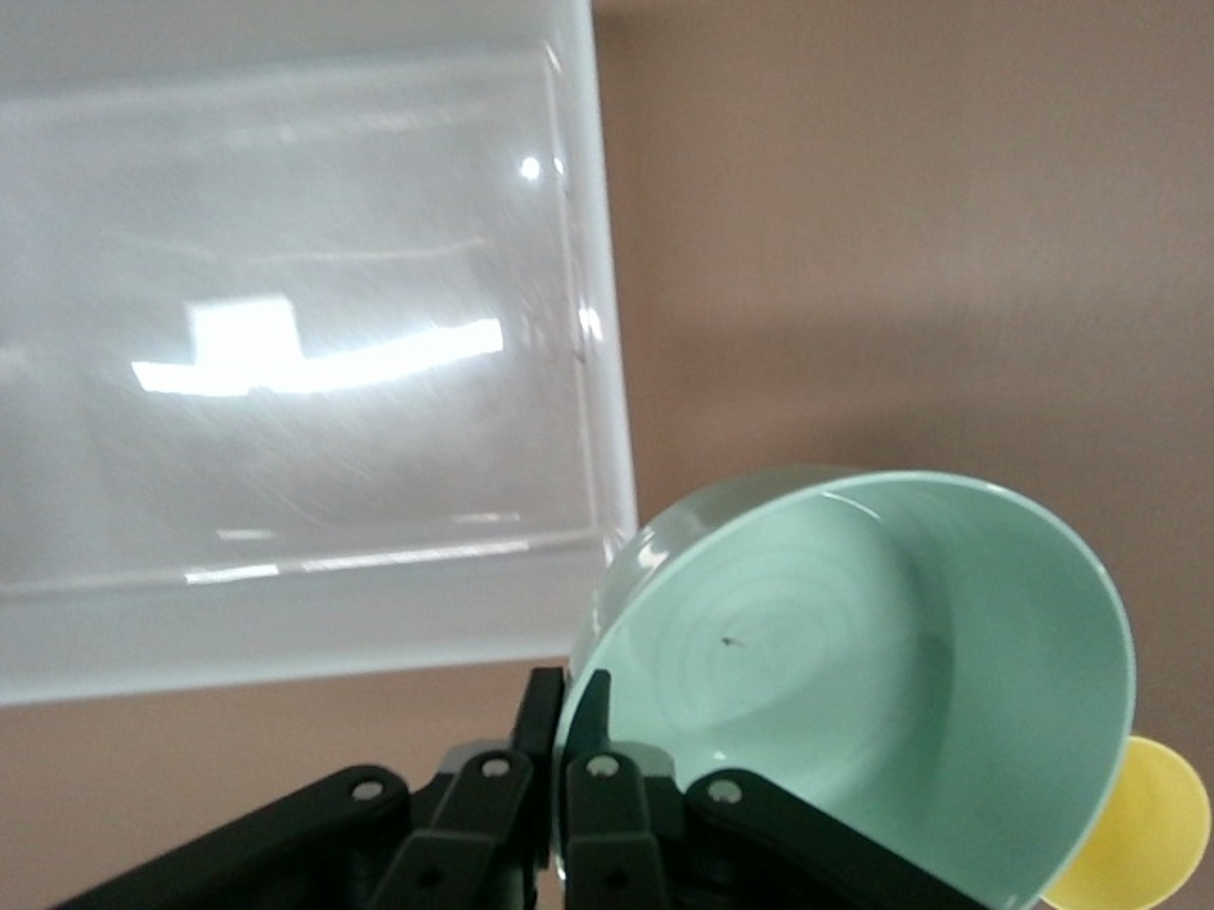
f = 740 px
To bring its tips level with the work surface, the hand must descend 17.4 centimetres.
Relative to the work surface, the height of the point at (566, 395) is 0.0 centimetres.
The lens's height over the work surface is 32.7 centimetres.
